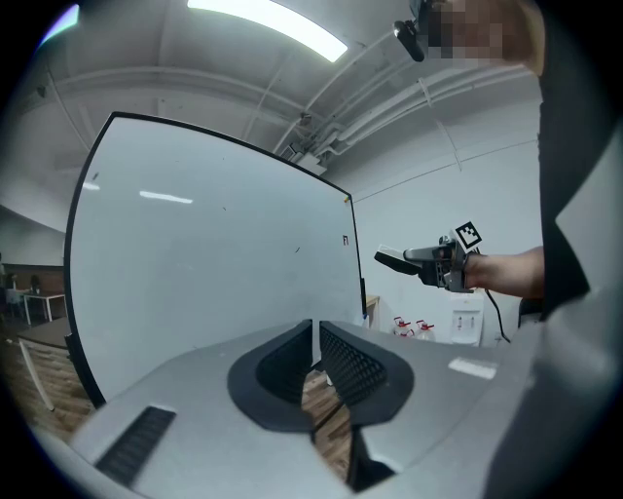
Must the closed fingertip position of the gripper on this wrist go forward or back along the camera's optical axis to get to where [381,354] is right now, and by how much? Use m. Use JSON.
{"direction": "back", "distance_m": 0.051}

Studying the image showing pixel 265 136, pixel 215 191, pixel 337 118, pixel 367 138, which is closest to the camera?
pixel 215 191

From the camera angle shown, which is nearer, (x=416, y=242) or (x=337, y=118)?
(x=416, y=242)

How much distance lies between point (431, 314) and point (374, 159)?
2190 millimetres

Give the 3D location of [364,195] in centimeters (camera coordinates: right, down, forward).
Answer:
(77.9, -80.3, 208.4)

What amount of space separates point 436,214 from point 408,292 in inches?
36.39

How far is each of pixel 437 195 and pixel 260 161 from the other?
1.749m

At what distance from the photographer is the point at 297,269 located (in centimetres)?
55.9

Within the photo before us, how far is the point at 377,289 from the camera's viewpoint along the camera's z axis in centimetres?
182.1

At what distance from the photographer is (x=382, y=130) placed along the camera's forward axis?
5.824 ft

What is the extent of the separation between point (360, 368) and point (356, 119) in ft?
7.733

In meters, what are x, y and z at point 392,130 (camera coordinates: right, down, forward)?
(1.156, -1.718, 1.634)

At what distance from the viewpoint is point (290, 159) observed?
2196 mm

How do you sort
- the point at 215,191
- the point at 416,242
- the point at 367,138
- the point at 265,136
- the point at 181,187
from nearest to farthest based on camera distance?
the point at 181,187, the point at 215,191, the point at 416,242, the point at 367,138, the point at 265,136

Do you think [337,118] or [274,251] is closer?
[274,251]

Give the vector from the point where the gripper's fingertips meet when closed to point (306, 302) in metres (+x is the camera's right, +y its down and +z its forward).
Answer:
(-0.035, 0.162, 0.455)

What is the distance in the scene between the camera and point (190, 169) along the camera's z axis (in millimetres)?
316

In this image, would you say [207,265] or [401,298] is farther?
[401,298]

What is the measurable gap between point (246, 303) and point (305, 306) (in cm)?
24.1

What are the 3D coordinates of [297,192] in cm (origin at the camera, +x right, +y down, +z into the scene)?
(-6.8, -24.6, 62.0)

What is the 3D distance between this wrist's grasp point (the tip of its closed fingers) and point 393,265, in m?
0.310

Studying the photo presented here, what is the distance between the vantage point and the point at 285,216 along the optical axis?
55.4cm

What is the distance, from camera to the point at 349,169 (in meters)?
2.317

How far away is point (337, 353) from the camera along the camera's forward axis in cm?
8.0

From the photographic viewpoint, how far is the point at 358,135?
1622mm

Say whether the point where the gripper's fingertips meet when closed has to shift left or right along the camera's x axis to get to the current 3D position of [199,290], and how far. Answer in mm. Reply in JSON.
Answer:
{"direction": "left", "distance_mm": 297}

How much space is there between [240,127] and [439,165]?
10.002 feet
